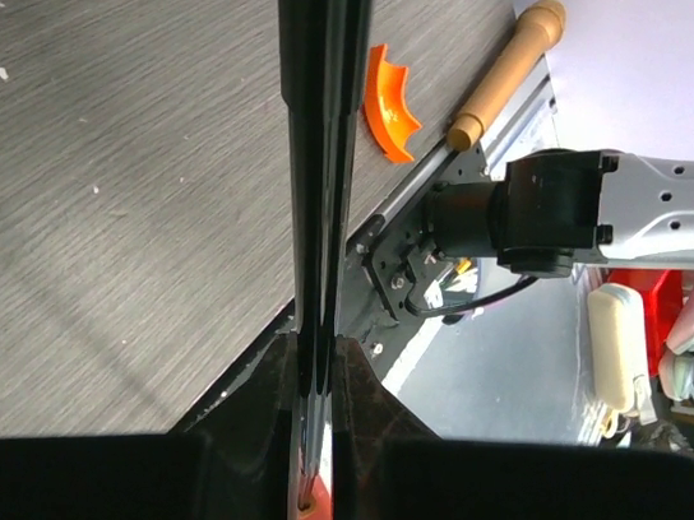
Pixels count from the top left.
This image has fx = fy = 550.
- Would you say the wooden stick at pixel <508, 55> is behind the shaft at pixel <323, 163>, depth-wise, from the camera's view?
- yes
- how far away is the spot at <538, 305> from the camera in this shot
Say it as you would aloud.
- sixty-seven centimetres
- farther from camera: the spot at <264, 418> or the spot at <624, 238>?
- the spot at <624, 238>
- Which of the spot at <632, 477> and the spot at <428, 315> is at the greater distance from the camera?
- the spot at <428, 315>
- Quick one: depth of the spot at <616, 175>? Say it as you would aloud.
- thirty-seven centimetres
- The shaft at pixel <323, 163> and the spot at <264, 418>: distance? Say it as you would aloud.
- four centimetres
